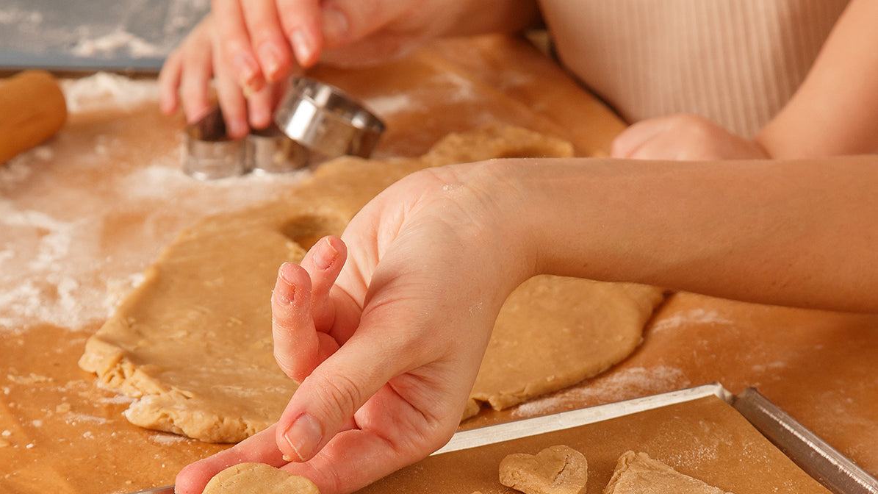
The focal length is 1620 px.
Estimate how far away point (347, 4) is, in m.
0.966
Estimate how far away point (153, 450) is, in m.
0.716
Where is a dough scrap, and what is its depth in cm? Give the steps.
Position in the image: (229, 306)
Edge pixels: (88, 341), (657, 288)
Size in the image = sqrt((657 - 88)^2 + (341 - 288)^2) = 571 px
Real size: about 28.1 cm
Distance = focal length * real size / size in the image = 1620 * 28.1 / 571 = 79.7 cm
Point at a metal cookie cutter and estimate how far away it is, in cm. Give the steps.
Position in the image: (327, 119)
Edge pixels: (281, 101), (377, 141)
Size in the image = sqrt((377 - 281)^2 + (141 - 101)^2) = 104 px
Real size: about 6.2 cm
Distance = focal length * real size / size in the image = 1620 * 6.2 / 104 = 96.6 cm
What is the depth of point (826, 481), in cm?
67.1
